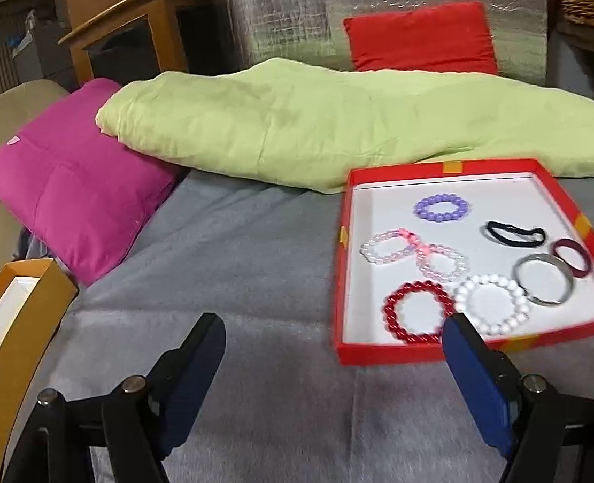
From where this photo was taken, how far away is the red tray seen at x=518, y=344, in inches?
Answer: 7.5 in
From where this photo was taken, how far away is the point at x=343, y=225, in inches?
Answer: 13.0 in
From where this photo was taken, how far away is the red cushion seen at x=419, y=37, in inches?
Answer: 27.9 in
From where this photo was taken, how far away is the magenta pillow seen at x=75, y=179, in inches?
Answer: 16.2 in
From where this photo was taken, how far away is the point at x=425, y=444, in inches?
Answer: 6.9 in
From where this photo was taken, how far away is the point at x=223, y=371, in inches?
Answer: 10.1 in
